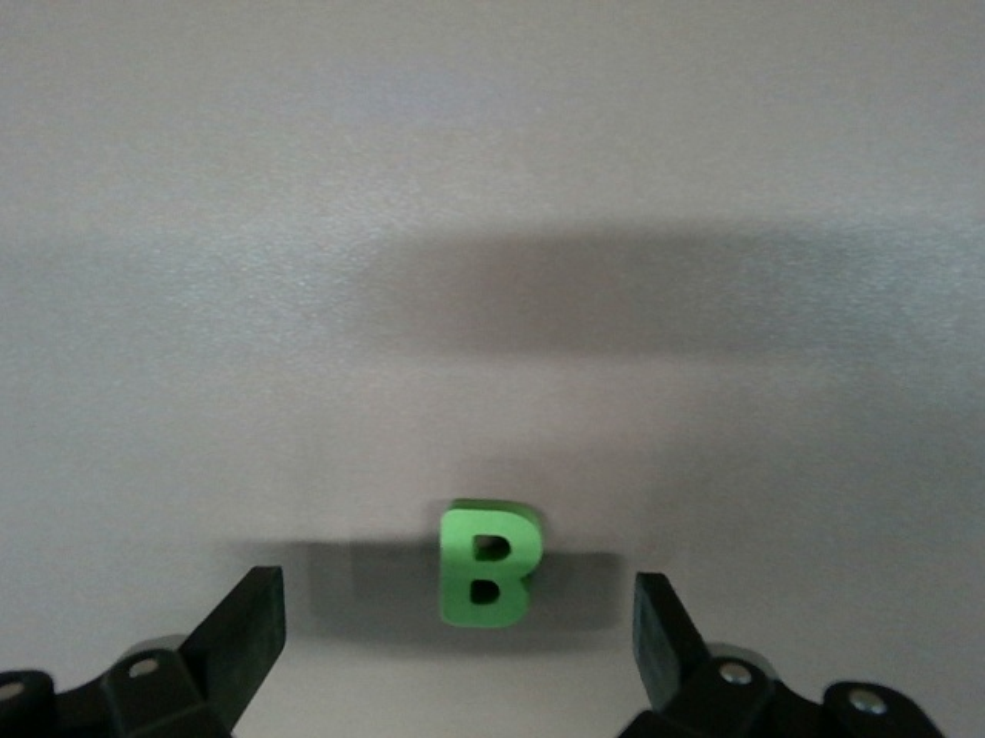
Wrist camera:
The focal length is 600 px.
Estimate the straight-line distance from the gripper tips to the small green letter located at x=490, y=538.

Approx. 25 millimetres.

